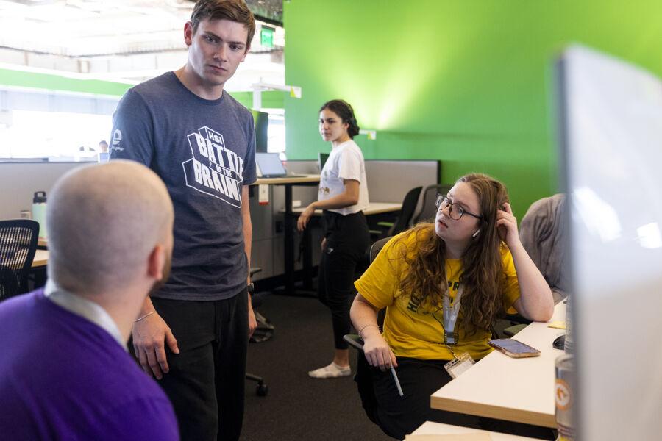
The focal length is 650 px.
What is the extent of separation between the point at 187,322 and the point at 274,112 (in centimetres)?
1541

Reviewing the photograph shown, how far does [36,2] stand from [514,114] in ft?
19.7

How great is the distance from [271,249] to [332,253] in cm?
240

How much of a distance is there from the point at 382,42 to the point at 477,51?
95 centimetres

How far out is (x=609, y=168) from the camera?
1.32 ft

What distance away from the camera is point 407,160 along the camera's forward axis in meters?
5.90

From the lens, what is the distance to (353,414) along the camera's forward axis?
3.04m

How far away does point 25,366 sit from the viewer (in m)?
0.75

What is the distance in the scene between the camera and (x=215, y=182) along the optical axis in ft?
5.29

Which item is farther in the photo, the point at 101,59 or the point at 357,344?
the point at 101,59

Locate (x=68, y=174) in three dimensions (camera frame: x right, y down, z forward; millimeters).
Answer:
(-323, -56, 801)

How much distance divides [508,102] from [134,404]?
519cm

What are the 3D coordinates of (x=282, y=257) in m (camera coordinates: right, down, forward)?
(-0.44, 0.34, 5.90)

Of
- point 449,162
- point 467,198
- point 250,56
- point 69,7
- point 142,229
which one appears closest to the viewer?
point 142,229

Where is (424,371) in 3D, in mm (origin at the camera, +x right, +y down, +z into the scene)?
(254, 412, 1777)

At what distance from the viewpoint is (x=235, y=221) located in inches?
66.4

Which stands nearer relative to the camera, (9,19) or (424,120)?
(424,120)

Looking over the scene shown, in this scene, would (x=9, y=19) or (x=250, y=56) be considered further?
(x=250, y=56)

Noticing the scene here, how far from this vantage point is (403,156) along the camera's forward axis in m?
6.14

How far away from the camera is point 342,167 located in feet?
11.6

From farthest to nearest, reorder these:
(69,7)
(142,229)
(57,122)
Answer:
(57,122)
(69,7)
(142,229)

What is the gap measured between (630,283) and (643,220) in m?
0.05

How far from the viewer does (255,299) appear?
3600 millimetres
